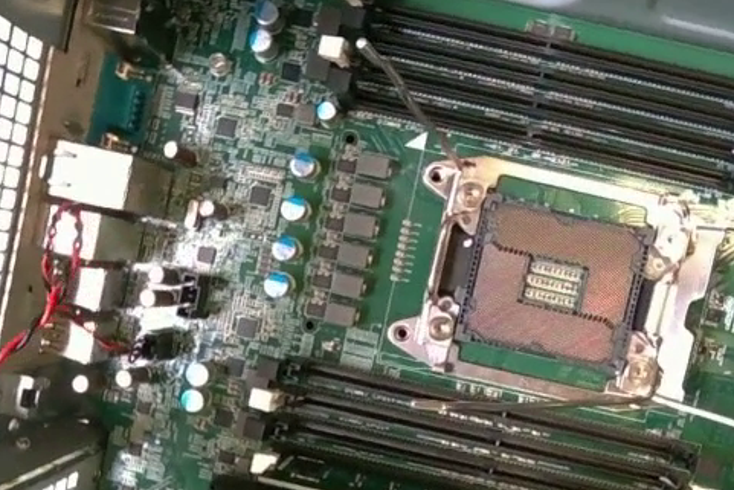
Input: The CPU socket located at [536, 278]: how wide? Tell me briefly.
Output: Best guess: 86 millimetres.
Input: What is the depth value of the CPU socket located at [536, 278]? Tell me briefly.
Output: 209 millimetres from the camera.
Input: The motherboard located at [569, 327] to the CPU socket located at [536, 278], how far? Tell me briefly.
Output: About 20 millimetres.
